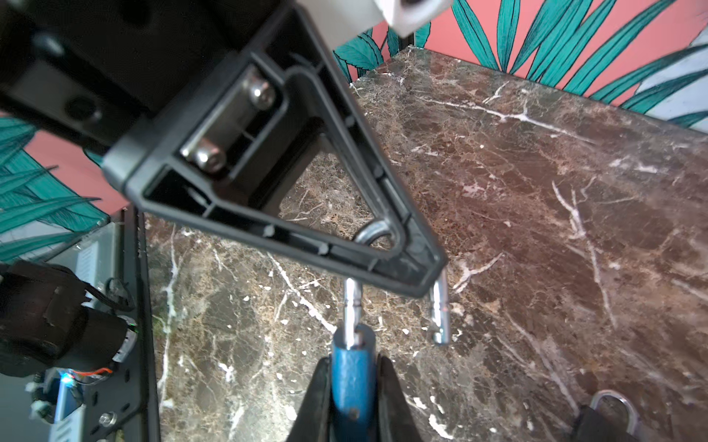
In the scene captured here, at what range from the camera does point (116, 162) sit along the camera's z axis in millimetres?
61

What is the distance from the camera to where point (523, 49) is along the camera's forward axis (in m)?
0.45

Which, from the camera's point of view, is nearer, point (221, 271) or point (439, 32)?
point (221, 271)

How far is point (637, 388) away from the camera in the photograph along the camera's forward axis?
0.20 m

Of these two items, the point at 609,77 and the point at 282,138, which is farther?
the point at 609,77

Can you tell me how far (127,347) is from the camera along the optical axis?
322mm

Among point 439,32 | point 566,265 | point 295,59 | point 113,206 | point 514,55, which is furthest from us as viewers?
point 439,32

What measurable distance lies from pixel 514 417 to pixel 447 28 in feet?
2.19

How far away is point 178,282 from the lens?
15.00 inches

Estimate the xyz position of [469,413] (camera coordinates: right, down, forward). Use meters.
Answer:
(0.104, 0.152, 0.217)

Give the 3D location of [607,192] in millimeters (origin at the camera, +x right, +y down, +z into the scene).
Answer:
(306, -41, 295)

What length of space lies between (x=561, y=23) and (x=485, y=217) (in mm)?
342

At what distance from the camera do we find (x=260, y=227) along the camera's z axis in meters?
0.07

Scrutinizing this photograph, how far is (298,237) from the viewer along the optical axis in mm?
67

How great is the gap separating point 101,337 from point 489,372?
43.5cm

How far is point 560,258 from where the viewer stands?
26.9 cm

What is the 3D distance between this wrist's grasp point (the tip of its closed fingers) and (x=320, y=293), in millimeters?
224

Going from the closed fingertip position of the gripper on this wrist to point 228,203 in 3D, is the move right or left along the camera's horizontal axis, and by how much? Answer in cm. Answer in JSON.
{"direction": "left", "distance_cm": 2.9}

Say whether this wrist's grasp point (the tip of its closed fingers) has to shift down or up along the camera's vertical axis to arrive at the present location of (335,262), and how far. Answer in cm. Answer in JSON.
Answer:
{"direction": "up", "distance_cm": 4.2}

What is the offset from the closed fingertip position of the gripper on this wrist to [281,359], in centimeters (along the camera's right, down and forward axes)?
(-7.8, 8.8, 18.7)

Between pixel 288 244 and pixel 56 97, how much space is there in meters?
0.06

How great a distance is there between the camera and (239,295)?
0.34 metres

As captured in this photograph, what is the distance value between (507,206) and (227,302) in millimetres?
390

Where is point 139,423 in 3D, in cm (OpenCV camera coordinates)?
(-24.0, 20.6, 27.9)

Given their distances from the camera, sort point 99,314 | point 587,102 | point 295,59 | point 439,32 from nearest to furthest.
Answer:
point 295,59 → point 99,314 → point 587,102 → point 439,32

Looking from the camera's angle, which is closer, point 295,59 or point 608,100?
point 295,59

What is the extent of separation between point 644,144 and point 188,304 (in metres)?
0.64
